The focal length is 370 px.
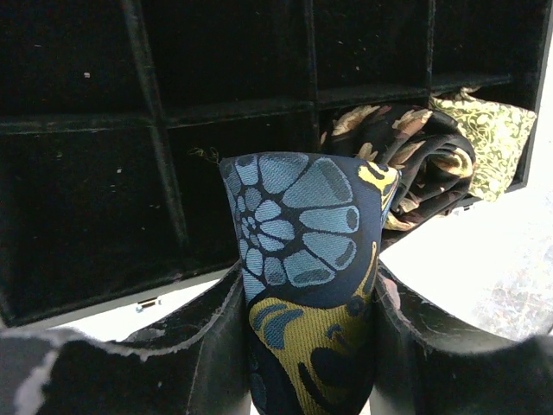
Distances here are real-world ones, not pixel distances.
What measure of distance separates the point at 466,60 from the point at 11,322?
0.33 meters

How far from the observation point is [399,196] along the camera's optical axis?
0.640 feet

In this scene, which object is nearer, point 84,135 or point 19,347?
point 19,347

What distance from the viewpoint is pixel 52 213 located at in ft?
0.77

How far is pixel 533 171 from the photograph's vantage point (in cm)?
39.3

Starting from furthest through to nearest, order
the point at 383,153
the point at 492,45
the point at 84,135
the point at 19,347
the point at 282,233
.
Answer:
the point at 492,45 > the point at 84,135 > the point at 383,153 > the point at 282,233 > the point at 19,347

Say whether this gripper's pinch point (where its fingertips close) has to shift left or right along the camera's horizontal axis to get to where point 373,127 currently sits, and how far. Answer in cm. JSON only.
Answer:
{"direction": "right", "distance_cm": 4.2}

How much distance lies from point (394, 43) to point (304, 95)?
9.4cm

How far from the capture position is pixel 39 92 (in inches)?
8.37

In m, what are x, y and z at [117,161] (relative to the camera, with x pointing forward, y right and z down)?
(0.237, -0.096, -0.028)

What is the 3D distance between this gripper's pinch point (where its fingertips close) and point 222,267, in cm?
7.4

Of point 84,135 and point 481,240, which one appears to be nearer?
point 84,135

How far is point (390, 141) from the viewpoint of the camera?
192mm

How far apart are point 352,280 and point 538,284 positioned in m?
0.51

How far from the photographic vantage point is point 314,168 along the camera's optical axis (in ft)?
0.31

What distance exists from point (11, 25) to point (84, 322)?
0.18 metres

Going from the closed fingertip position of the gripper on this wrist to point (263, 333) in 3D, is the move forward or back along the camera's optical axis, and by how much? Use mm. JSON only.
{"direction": "back", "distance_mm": 46}

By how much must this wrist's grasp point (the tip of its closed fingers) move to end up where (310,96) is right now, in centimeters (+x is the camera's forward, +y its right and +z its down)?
(6.3, 0.6, -8.2)

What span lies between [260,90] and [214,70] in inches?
1.23

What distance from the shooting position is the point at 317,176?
0.10 metres

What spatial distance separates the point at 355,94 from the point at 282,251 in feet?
0.54

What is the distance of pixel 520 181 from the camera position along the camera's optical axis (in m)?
0.27

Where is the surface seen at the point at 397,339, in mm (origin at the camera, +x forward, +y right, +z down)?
(71, 24, 26)

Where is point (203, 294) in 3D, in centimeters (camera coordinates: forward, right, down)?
(9.8, -1.8, 2.2)

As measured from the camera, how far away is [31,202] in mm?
227

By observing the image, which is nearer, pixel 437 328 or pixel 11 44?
pixel 437 328

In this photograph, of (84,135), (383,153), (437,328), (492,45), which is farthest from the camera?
(492,45)
